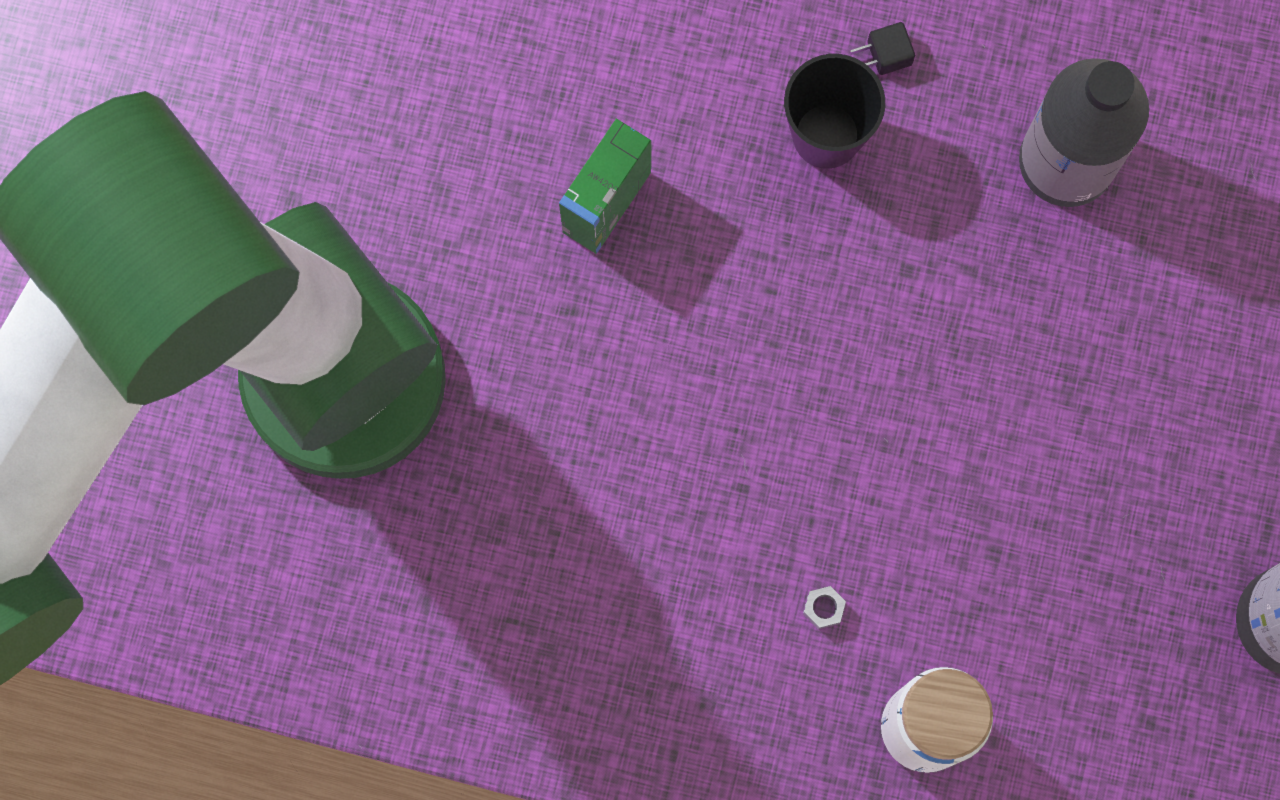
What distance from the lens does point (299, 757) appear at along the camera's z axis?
267.6cm

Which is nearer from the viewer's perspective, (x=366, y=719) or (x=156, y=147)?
(x=156, y=147)

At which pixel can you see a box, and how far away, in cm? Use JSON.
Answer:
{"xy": [606, 186], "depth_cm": 177.3}

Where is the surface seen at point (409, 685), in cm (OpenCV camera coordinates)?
(-15.9, 19.7, 179.3)

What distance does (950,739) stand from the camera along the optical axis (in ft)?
5.40

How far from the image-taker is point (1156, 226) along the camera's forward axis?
72.93 inches

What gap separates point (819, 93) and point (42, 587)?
69.1 cm

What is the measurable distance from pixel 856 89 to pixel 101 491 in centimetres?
59.8

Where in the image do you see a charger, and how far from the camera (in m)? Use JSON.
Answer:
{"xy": [889, 48], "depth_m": 1.853}

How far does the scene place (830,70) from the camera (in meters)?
1.81

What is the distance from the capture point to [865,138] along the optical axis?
1782mm

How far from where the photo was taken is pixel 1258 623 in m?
1.74

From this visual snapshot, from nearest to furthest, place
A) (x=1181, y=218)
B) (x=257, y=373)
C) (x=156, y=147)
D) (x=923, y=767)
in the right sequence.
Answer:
(x=156, y=147) → (x=257, y=373) → (x=923, y=767) → (x=1181, y=218)

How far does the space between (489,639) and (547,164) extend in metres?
0.34

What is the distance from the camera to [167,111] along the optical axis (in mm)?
1325

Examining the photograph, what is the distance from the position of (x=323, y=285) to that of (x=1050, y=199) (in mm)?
581

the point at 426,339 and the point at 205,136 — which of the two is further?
the point at 205,136

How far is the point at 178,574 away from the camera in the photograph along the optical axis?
1.81 meters

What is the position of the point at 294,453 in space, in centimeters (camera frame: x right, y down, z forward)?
(-23.7, 3.7, 178.8)
